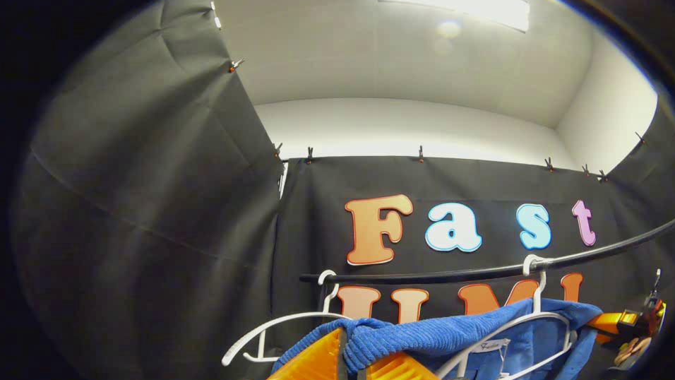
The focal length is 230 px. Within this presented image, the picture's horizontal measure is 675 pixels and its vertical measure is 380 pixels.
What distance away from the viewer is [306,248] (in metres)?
0.88

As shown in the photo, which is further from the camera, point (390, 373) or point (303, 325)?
point (303, 325)

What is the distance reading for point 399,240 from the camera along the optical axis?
0.79m

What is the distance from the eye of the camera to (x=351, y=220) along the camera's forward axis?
0.90 meters

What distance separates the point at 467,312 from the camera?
0.55 m

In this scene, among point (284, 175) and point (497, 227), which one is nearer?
point (497, 227)

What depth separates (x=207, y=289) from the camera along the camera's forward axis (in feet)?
1.64

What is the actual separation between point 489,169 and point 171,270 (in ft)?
4.22

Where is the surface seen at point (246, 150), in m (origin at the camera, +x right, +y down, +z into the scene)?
(-0.351, -0.179, 0.811)

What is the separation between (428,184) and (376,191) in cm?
23.4

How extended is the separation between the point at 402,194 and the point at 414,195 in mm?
54

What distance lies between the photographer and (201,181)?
1.811 ft

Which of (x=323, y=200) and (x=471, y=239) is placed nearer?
(x=471, y=239)

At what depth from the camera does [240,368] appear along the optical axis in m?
0.47

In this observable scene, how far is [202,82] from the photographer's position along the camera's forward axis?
51.9cm

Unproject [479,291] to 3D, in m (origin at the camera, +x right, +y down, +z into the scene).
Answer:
(0.480, 0.377, 0.581)

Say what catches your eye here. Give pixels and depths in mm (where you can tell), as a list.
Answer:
- empty hanger (278, 321)
- garment (469, 331)
- rail (469, 272): 244 mm

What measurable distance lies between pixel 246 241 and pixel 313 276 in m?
0.46
